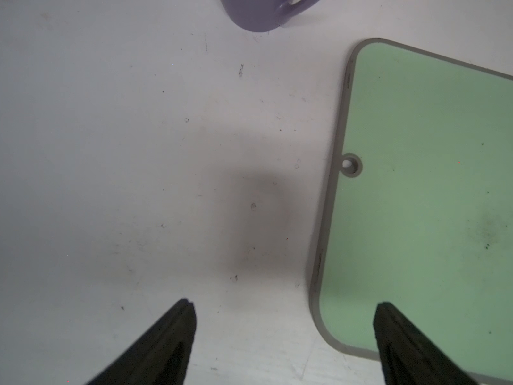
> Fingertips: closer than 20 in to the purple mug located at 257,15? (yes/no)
Yes
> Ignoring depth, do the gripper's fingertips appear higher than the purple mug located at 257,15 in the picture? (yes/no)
No
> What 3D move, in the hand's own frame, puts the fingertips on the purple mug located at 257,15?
Left by 1.0 in, up by 5.0 in, forward by 6.0 in
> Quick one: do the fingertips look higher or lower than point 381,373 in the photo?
Higher
